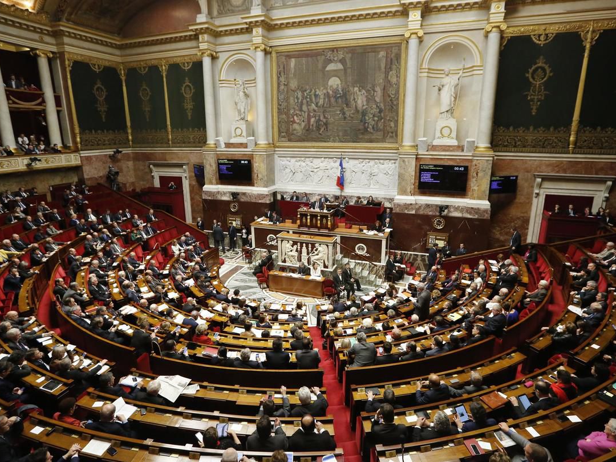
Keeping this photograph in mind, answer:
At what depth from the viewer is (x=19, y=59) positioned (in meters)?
18.3

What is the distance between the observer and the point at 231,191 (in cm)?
1970

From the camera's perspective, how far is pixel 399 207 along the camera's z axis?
56.1 feet

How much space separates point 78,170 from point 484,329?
2076 centimetres

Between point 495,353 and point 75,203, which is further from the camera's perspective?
point 75,203

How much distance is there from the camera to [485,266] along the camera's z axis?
40.4ft

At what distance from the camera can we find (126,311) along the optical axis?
28.9 ft

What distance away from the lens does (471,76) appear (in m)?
16.1

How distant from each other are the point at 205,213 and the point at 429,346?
16.3 metres

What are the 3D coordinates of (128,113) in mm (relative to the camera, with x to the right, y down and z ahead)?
(-10520, -6908, 22034)

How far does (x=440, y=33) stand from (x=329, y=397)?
15566mm

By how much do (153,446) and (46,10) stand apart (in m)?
21.1

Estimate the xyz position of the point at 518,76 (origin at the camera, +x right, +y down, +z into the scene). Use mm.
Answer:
(8697, -6390, 15379)

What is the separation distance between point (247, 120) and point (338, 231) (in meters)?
8.01

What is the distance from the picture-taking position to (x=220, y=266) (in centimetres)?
1650

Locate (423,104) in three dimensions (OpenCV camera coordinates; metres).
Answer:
(5.18, -5.69, 16.76)

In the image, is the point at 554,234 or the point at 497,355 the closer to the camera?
the point at 497,355

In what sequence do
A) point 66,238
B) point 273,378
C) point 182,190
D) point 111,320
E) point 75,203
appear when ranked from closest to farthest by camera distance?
point 273,378 → point 111,320 → point 66,238 → point 75,203 → point 182,190

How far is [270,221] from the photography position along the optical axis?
1819cm

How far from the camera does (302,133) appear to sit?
1894cm

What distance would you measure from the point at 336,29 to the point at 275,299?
12627 millimetres

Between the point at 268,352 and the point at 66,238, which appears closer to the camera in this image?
the point at 268,352

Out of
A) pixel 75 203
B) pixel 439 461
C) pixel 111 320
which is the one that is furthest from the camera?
pixel 75 203
